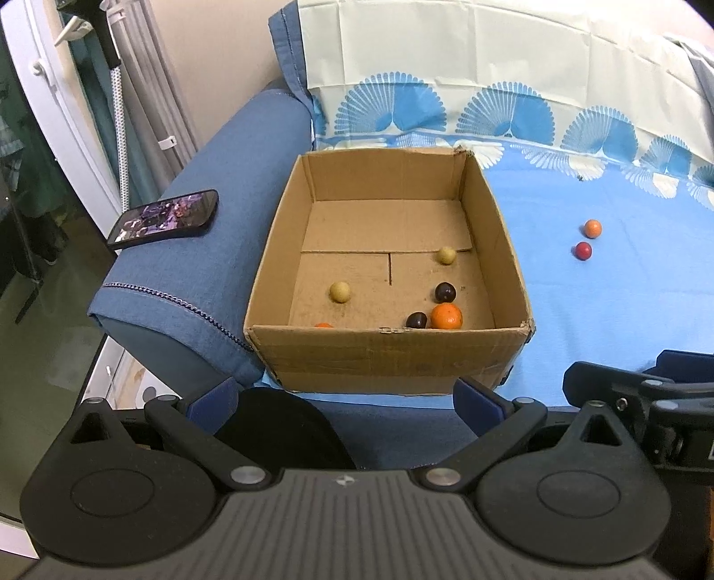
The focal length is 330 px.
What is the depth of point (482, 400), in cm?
11.1
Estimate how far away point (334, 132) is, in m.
0.736
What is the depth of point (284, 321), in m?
0.414
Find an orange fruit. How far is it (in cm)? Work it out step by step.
Position in the image: (447, 316)
Opposite edges: (430, 316), (462, 316)
Span in the image = 462 - 430 = 32 px
Physical span: about 3.8 cm
Depth = focal length * physical span / span in the image = 330 * 3.8 / 32 = 39.2 cm
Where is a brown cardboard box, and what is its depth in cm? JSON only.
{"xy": [368, 218], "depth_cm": 53.9}
